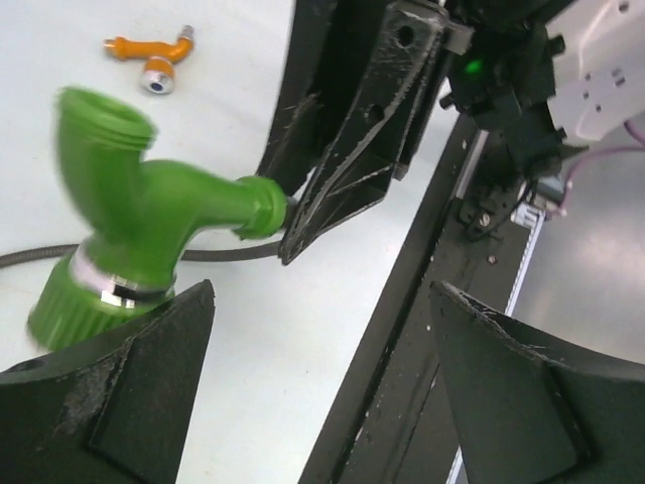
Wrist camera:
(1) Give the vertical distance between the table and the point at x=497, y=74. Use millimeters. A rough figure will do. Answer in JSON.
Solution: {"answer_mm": 284}
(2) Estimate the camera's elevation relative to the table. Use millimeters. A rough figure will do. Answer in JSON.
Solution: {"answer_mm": 491}
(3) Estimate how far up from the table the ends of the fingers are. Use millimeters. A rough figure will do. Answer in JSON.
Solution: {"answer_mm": 342}
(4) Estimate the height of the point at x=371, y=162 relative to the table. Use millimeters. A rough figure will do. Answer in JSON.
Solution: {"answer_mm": 307}
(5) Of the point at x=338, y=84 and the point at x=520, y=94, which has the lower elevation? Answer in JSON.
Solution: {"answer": "point at x=520, y=94"}
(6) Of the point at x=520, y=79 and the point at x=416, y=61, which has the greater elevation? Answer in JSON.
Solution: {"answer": "point at x=416, y=61"}
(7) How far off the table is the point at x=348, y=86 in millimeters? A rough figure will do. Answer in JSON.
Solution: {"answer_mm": 322}
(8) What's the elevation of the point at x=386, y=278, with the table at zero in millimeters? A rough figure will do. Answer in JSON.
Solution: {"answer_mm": 0}
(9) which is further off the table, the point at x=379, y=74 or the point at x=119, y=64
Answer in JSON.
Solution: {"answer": "point at x=379, y=74"}
